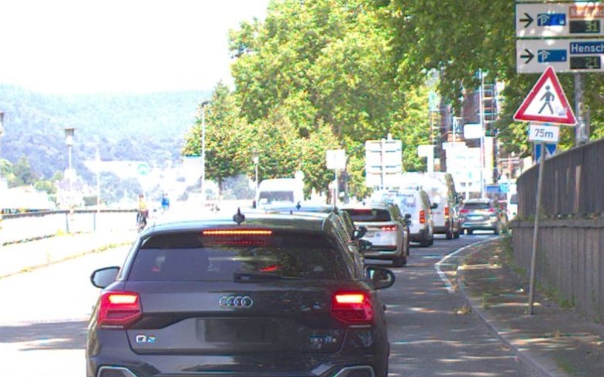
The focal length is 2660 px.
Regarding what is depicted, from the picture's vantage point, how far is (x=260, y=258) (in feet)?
49.6

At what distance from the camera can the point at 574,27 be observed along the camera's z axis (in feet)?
145

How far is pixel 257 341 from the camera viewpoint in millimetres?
14731

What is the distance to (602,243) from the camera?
113ft

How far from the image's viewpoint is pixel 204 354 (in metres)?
14.9

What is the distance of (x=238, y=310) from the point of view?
1483 centimetres

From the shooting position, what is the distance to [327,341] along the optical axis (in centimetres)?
1491
